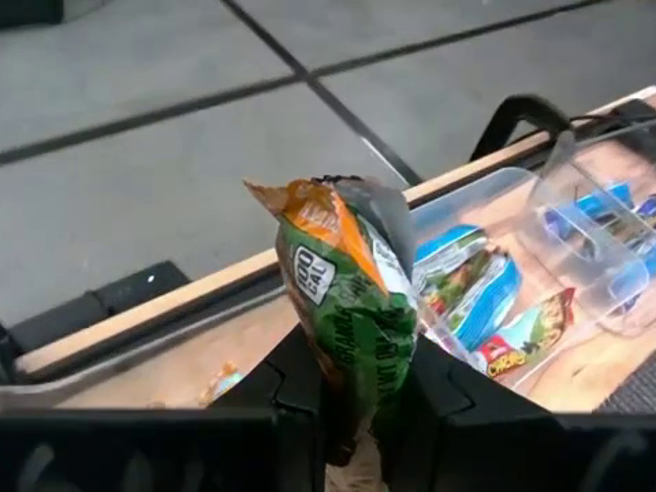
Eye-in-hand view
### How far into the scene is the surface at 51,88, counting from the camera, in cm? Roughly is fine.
185 cm.

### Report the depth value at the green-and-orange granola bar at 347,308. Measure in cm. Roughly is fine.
7 cm.

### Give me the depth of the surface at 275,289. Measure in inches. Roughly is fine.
14 in.

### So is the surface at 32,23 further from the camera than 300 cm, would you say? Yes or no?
No.

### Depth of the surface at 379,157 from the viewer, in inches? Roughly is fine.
72 in.

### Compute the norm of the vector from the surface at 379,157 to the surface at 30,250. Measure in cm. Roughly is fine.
130 cm.

